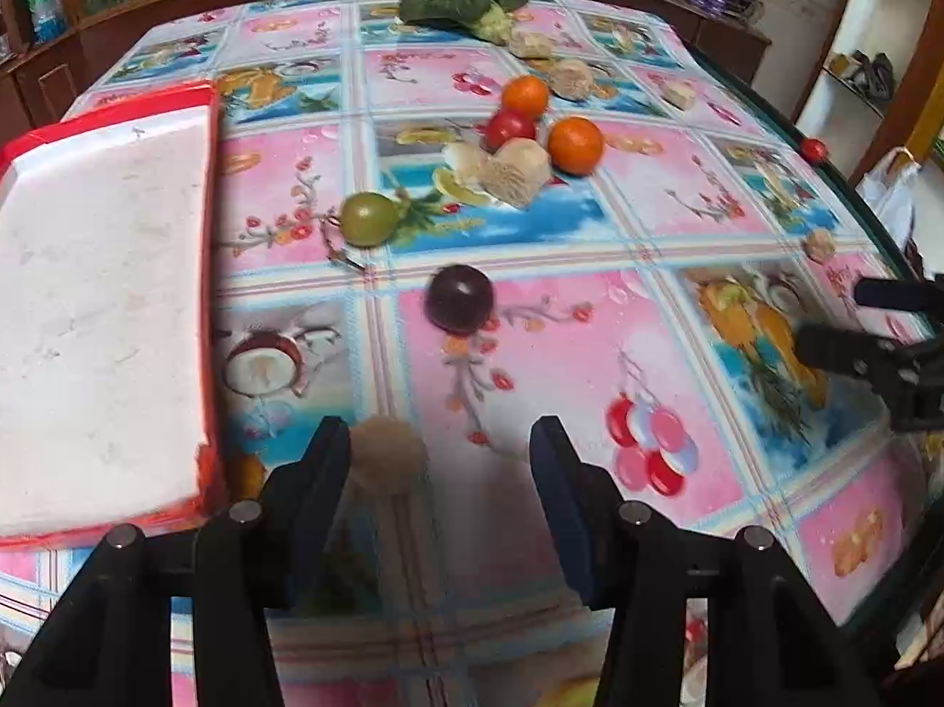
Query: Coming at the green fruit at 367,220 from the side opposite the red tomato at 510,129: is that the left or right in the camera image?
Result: left
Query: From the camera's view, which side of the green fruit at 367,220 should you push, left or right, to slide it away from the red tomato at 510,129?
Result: right
